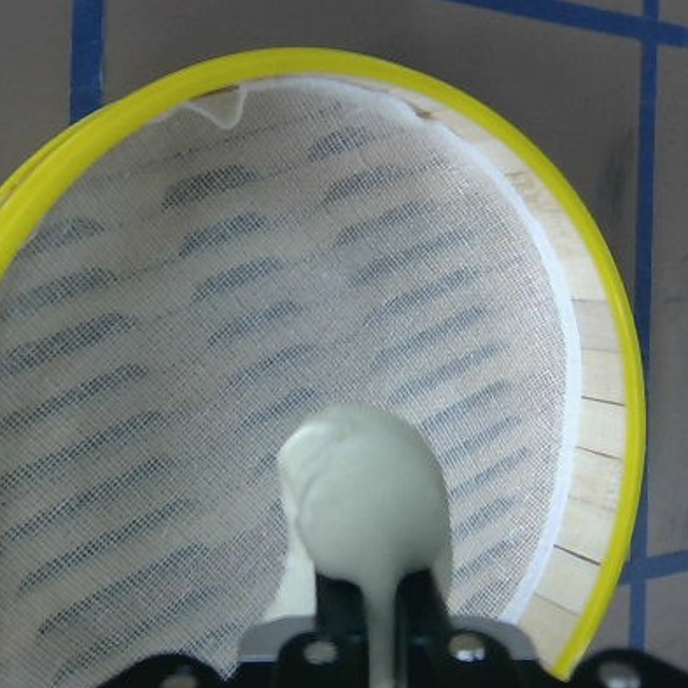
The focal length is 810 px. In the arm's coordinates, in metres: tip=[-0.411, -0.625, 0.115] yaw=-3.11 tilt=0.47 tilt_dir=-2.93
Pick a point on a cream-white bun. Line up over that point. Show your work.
Cream-white bun: pixel (359, 505)
Spot straight below the gripper: (201, 475)
Gap right in the picture ≈ -0.006 m (as if seen from straight overhead; perspective puts the point's pixel right of the landing spot)
Gap up in the picture ≈ 0.018 m (as if seen from straight overhead; perspective puts the point's pixel below the landing spot)
Picture right, in the arm's axes = (cos(yaw), sin(yaw)) = (cos(-3.11), sin(-3.11)) = (-1.000, -0.032)
Picture up, in the arm's axes = (-sin(yaw), cos(yaw)) = (0.032, -1.000)
Move = gap right × picture right + gap up × picture up = -0.006 × (-1.000, -0.032) + 0.018 × (0.032, -1.000) = (0.007, -0.018) m
New position = tip + move = (-0.411, -0.625) + (0.007, -0.018) = (-0.404, -0.643) m
Length of the move = √(0.007² + (-0.018)²) = 0.019 m
Lined up to begin with (within 0.02 m)? 0.019 < 0.02, so yes
